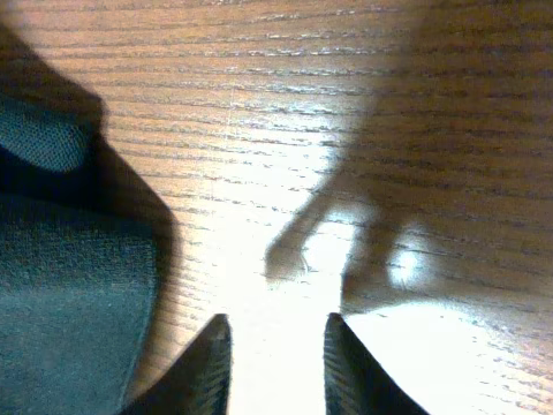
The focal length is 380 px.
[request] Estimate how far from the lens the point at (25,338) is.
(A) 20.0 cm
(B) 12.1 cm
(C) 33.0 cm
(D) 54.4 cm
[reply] B
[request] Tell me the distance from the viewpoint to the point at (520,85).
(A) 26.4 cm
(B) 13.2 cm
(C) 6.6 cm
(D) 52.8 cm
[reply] C
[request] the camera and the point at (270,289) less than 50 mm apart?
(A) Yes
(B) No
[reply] B
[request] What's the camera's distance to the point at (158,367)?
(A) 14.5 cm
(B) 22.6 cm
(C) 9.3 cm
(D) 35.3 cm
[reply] A
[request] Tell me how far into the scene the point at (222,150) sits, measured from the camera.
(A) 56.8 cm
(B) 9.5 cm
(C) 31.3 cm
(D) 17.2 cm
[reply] B
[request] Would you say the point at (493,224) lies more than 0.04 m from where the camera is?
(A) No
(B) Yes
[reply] B
